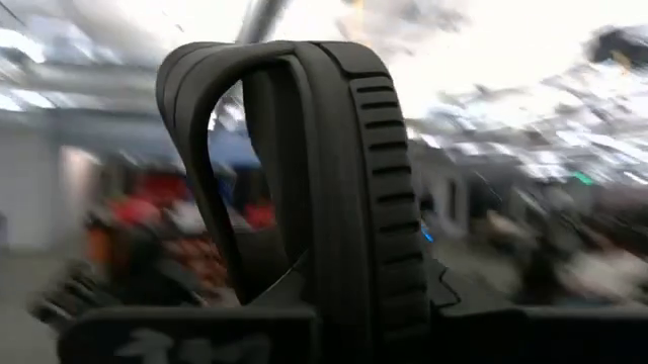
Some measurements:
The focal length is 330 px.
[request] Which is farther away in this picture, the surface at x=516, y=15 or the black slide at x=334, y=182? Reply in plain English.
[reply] Out of the surface at x=516, y=15 and the black slide at x=334, y=182, the one further from the camera is the surface at x=516, y=15.
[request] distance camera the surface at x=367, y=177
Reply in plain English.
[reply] The estimated depth of the surface at x=367, y=177 from the camera is 0.07 m.
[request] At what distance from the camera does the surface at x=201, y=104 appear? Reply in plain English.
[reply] The range from the camera to the surface at x=201, y=104 is 0.10 m.
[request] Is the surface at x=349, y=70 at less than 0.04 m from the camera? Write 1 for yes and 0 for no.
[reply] 0
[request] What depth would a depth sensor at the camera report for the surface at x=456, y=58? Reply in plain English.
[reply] Relative to the camera, the surface at x=456, y=58 sits at a depth of 3.45 m.
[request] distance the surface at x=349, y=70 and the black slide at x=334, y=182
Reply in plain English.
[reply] Between the surface at x=349, y=70 and the black slide at x=334, y=182, the distance is 0.03 m.
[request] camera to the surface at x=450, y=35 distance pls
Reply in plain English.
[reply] Looking through the camera, the surface at x=450, y=35 is about 3.16 m away.
